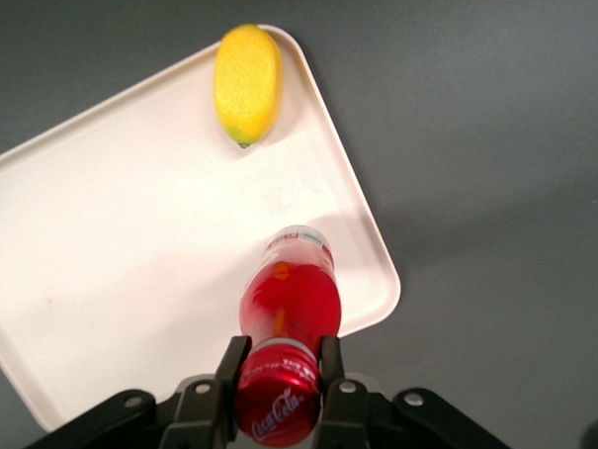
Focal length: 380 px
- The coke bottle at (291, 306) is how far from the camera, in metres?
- 0.158 m
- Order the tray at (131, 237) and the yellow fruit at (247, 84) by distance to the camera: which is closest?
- the yellow fruit
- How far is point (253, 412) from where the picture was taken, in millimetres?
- 113 mm
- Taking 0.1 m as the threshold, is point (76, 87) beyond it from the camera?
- yes
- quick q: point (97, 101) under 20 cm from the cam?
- no
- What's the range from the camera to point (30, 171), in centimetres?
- 33.2 cm
